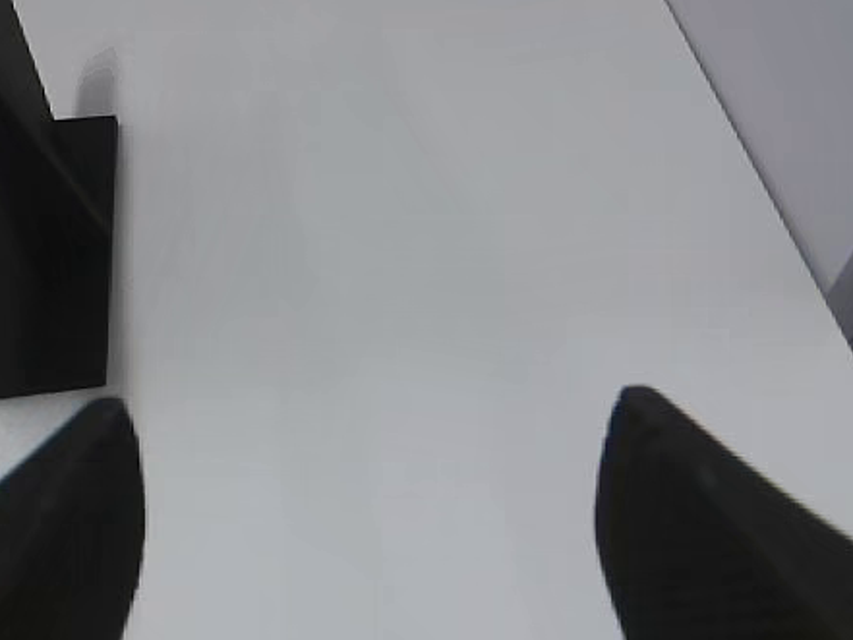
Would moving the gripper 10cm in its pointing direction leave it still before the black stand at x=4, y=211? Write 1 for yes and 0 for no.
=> 1
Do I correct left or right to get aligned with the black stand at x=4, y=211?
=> left
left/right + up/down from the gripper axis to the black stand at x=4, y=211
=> 14.1cm to the left / 6.1cm down
